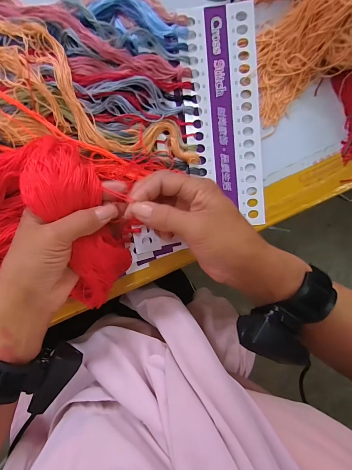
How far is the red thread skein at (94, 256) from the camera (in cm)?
26.0
